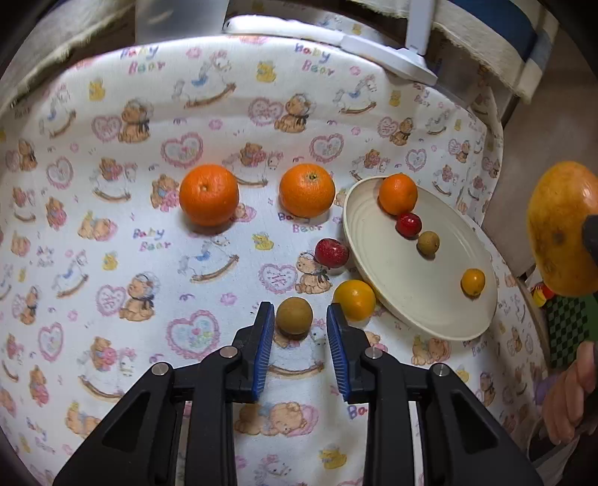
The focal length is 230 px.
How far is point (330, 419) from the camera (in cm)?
11.3
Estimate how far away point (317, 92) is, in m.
0.159
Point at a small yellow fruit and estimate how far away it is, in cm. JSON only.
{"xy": [473, 281], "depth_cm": 18.1}
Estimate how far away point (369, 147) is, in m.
0.219
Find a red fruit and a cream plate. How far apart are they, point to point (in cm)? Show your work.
Red fruit: pixel (331, 253), depth ≈ 16.8 cm
Cream plate: pixel (392, 269), depth ≈ 19.2 cm
Offset in the image plane ≈ 6.2 cm
Depth offset = 19.2 − 16.8 = 2.4 cm
Distance = √(offset in the image plane² + depth offset²) = √(6.2² + 2.4²) = 6.6 cm
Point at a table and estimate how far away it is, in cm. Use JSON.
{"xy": [112, 262], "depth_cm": 14.1}
